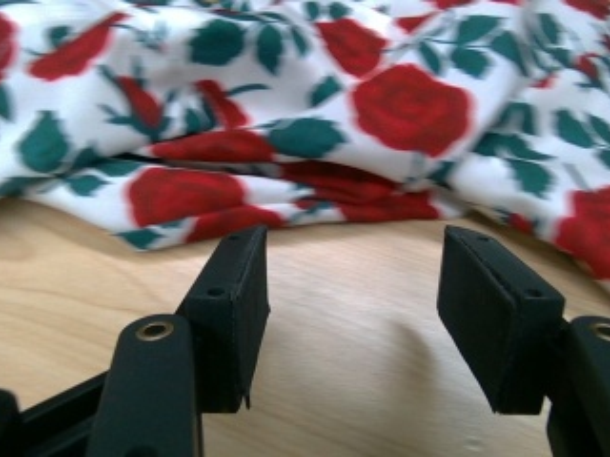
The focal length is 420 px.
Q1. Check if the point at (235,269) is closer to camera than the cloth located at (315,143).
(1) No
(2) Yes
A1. (2) Yes

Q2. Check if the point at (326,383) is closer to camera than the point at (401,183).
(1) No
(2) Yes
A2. (2) Yes

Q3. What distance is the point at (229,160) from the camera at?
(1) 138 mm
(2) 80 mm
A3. (1) 138 mm

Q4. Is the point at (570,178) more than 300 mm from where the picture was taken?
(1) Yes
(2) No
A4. (2) No

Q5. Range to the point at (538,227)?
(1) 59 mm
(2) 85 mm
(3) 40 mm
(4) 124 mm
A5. (4) 124 mm

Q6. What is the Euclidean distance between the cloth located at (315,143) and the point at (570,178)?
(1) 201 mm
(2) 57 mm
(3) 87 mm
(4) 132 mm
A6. (3) 87 mm

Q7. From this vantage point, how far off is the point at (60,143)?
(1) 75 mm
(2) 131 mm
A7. (2) 131 mm

